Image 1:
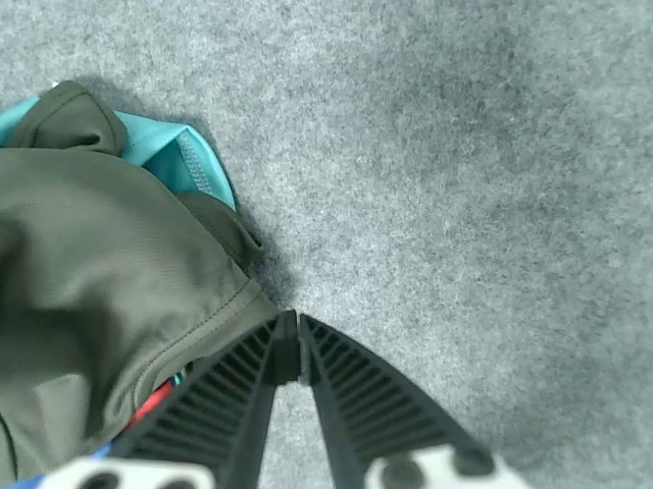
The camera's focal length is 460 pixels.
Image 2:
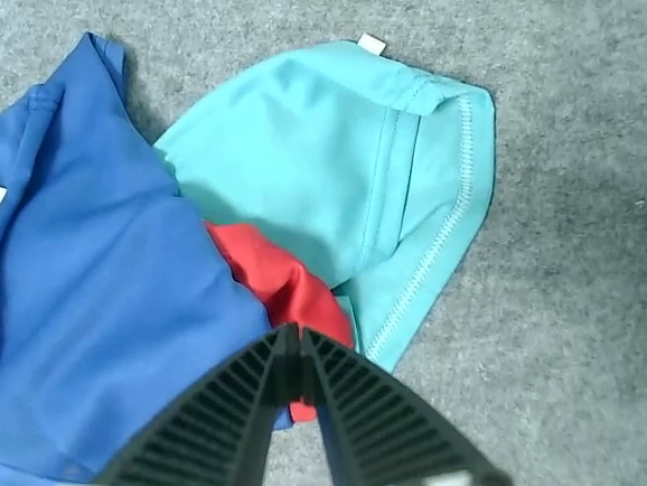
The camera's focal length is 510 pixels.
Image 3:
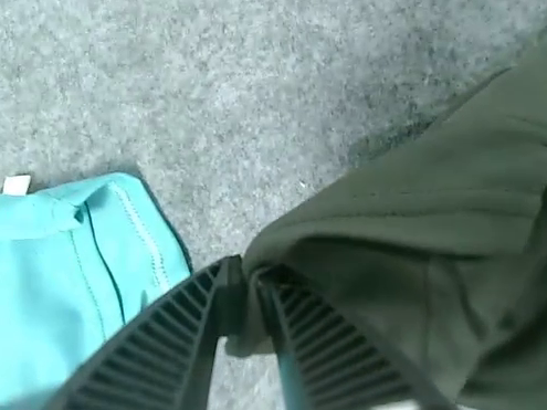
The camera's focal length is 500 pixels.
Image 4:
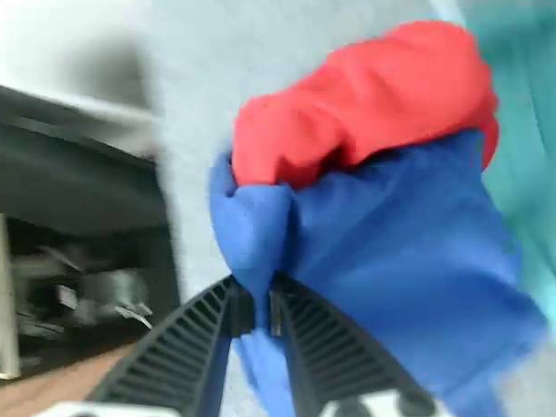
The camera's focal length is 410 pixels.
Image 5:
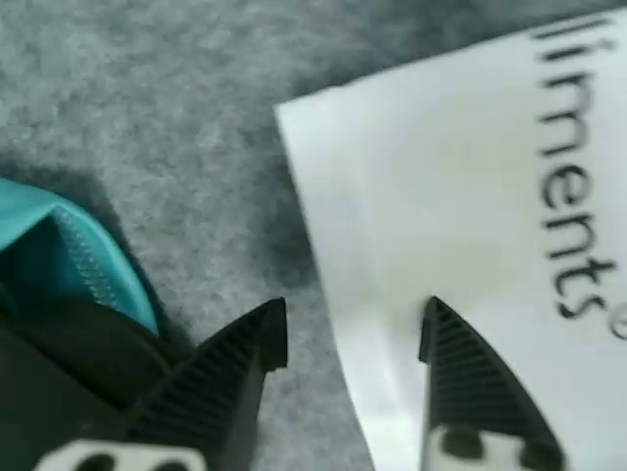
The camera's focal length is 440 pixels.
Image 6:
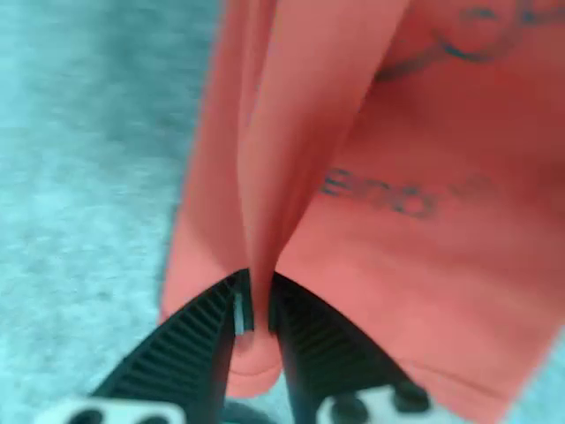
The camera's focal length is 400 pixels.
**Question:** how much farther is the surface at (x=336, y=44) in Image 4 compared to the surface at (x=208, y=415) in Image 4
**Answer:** 22.3 centimeters.

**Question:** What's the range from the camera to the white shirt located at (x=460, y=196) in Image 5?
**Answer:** 13.5 centimeters.

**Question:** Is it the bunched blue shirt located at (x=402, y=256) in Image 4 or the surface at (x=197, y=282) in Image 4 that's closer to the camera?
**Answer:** The bunched blue shirt located at (x=402, y=256) in Image 4.

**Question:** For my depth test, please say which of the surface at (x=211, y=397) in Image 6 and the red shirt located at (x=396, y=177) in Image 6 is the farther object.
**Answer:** The red shirt located at (x=396, y=177) in Image 6.

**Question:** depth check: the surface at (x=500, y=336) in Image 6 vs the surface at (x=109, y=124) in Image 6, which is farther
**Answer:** The surface at (x=500, y=336) in Image 6.

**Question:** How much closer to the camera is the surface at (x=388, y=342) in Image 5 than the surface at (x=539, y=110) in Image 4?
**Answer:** 8.7 centimeters.

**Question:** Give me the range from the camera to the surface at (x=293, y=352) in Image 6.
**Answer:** 9.5 centimeters.

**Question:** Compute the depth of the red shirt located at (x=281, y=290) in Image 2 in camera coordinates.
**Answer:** 20.9 centimeters.

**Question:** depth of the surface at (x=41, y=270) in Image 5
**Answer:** 15.3 centimeters.

